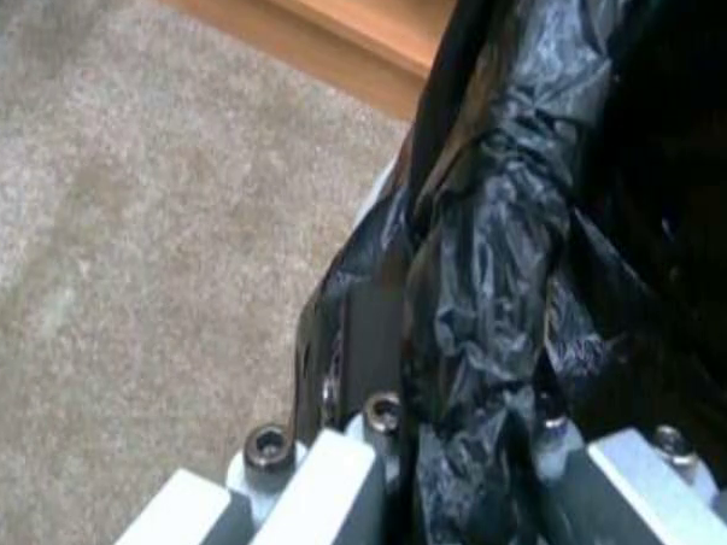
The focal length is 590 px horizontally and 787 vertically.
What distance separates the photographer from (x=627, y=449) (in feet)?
0.287

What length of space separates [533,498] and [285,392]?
0.366 metres

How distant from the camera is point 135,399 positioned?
16.23 inches

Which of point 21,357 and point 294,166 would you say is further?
point 294,166

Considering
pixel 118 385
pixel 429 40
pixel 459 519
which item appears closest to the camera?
pixel 459 519

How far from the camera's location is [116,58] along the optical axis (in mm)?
569

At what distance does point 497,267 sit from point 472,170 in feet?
0.048

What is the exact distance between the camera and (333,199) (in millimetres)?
571

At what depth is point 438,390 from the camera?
98mm

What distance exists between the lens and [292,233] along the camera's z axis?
1.751ft

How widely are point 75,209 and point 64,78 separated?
12.0cm

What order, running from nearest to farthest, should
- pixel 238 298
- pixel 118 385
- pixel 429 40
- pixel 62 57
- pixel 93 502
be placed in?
pixel 93 502
pixel 118 385
pixel 238 298
pixel 62 57
pixel 429 40

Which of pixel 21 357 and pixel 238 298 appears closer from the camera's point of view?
pixel 21 357

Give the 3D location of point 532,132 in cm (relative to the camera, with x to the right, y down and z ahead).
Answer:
(3.1, -1.9, 10.7)

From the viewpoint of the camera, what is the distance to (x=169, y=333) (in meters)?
0.445

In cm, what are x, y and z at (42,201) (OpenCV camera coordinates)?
(-25.2, -4.2, 46.7)

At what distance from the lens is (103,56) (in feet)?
1.854

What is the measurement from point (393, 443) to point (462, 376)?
0.56 inches

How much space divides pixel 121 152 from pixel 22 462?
22.2 centimetres

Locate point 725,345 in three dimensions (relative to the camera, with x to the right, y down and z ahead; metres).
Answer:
(0.124, 0.019, 0.200)

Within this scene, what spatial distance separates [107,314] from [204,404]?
0.089 metres

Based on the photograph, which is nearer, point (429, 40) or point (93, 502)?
point (93, 502)

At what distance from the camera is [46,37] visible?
55.2 centimetres
